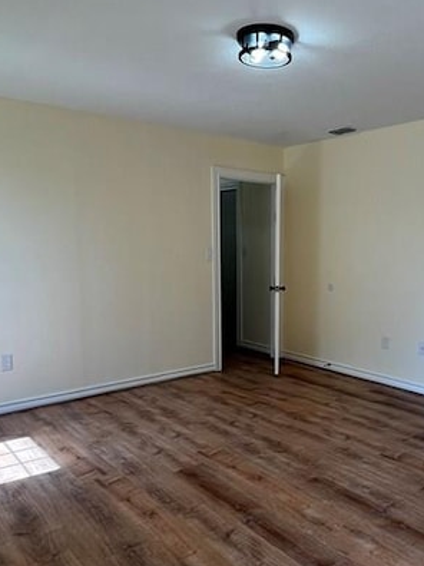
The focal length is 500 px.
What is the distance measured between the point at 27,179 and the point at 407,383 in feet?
12.1

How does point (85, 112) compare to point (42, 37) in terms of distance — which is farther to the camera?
point (85, 112)

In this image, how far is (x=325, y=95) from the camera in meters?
3.62

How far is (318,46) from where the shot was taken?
2.77m

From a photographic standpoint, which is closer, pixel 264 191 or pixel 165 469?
pixel 165 469

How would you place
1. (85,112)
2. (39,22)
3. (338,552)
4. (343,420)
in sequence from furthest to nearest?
(85,112), (343,420), (39,22), (338,552)

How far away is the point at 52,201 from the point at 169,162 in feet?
3.80

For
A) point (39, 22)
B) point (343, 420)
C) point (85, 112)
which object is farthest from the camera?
point (85, 112)

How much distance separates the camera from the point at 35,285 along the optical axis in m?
4.27

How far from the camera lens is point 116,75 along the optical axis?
344 centimetres

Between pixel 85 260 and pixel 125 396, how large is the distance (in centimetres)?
124

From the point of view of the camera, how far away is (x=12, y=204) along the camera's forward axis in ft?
13.6

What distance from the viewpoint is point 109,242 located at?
462 centimetres

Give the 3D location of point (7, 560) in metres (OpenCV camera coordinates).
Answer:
(-0.87, 1.22, 2.23)

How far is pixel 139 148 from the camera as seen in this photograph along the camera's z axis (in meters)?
4.73

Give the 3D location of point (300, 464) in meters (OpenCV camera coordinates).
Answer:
(0.56, 1.14, 3.01)

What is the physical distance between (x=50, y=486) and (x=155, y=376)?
2.10 meters

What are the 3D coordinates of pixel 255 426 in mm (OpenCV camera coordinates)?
(347, 1090, 3695)

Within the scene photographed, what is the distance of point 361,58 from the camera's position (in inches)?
114

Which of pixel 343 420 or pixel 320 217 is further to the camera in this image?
pixel 320 217

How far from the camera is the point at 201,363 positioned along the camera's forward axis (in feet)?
17.2

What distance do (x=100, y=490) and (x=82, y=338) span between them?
190 centimetres

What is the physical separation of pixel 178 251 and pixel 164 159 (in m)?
0.86
